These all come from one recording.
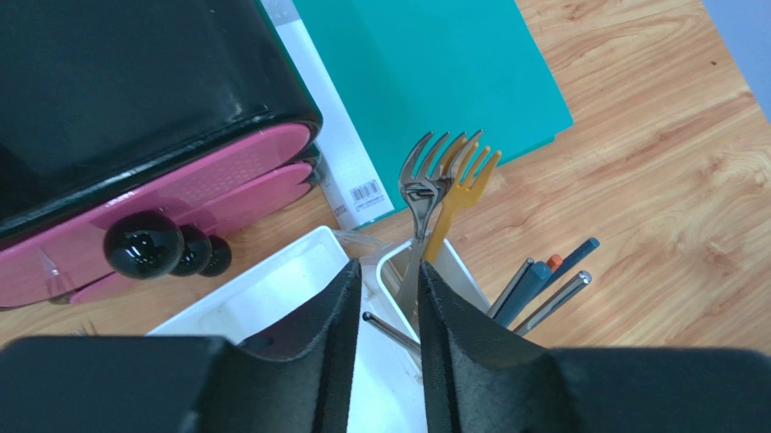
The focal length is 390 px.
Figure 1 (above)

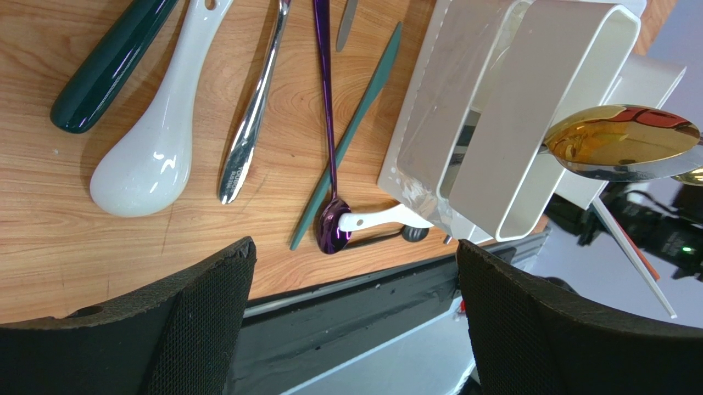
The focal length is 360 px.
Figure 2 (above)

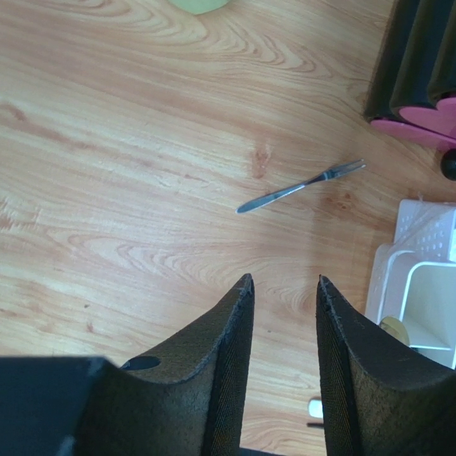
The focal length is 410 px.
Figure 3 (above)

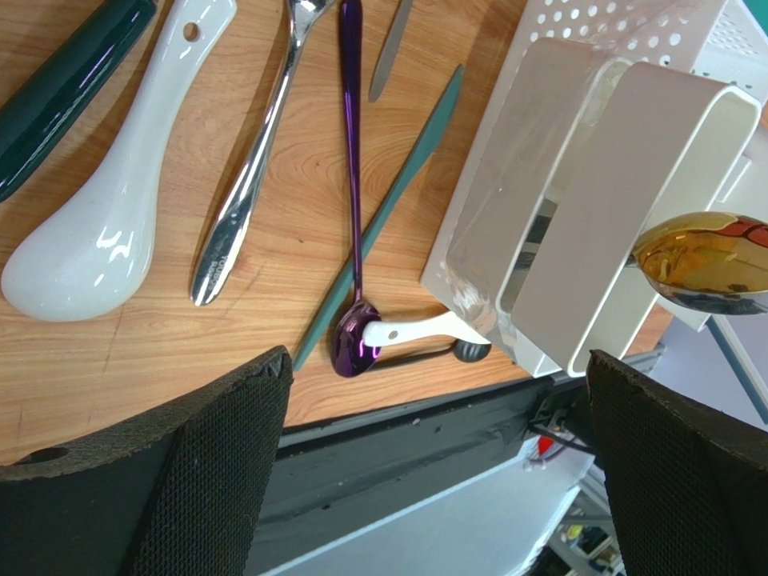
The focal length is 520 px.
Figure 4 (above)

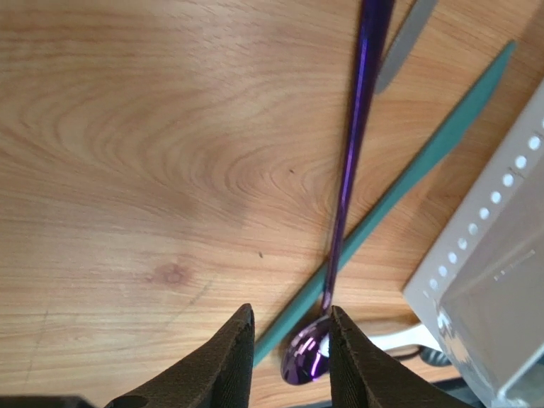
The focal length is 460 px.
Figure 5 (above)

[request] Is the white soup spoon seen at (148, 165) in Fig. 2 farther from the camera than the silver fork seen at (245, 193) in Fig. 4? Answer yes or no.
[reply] no
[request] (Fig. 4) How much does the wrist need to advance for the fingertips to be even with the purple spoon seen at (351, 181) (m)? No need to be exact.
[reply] 0.13 metres
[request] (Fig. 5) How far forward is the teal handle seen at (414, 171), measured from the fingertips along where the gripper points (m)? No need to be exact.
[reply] 0.07 metres
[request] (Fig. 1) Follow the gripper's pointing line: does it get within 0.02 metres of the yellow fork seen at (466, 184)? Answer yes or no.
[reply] no
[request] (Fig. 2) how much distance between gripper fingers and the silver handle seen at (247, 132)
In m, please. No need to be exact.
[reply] 0.11 metres
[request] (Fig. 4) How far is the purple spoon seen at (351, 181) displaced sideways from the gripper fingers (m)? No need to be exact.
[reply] 0.04 metres to the left
